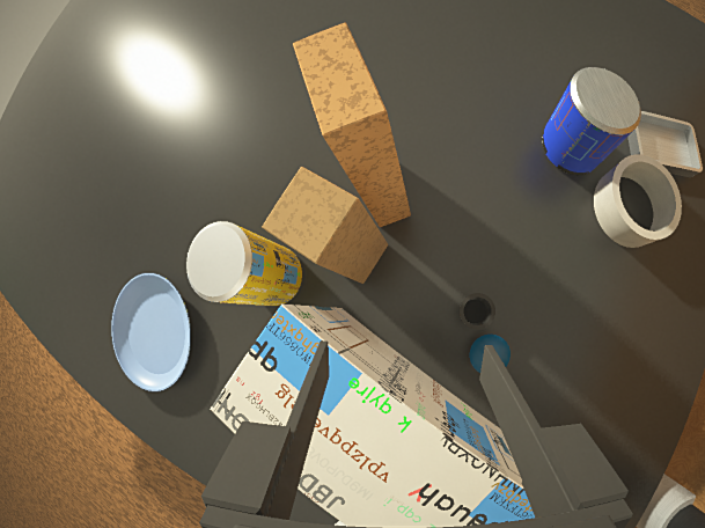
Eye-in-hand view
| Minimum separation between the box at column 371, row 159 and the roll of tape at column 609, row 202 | 20.6 cm |
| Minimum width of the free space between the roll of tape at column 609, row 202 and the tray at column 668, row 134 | 1.1 cm |
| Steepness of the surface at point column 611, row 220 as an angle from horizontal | 90° |
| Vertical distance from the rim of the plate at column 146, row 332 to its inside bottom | 1.5 cm |
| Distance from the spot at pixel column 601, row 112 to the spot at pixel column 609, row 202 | 9.9 cm |
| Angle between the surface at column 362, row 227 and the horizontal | 90° |
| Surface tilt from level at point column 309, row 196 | 0° |
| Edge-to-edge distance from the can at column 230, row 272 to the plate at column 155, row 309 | 8.5 cm |
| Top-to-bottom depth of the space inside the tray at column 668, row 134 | 1.7 cm |
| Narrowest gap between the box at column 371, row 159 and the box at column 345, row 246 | 1.1 cm |
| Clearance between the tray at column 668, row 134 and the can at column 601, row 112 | 4.7 cm |
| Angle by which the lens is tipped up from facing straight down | 15° |
